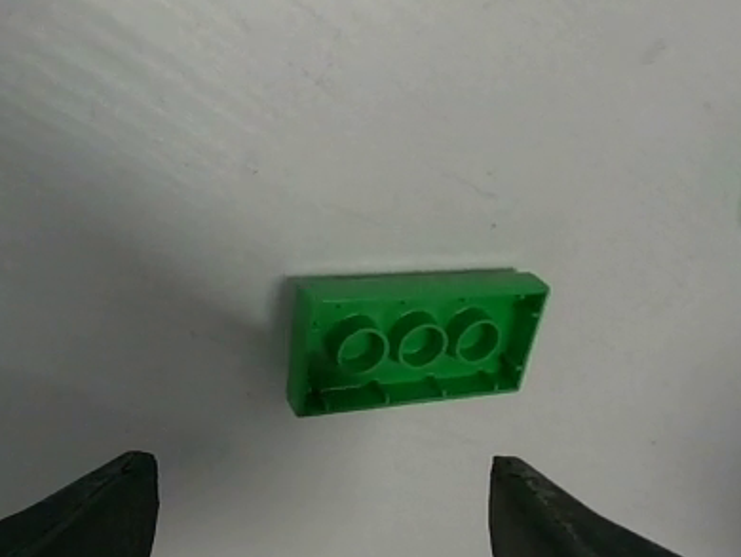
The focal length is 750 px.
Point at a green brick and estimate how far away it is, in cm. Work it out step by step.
Pixel: (413, 337)
Opposite edges: (415, 273), (420, 401)
Size in pixels = sqrt((420 - 415)**2 + (401 - 273)**2) = 128 px
Actual size ~ 3.3 cm
Distance from the camera = focal length * actual size / size in pixels = 750 * 3.3 / 128 = 19.3 cm
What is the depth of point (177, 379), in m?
0.176
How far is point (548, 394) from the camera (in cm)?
22.8
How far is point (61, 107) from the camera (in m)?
0.134
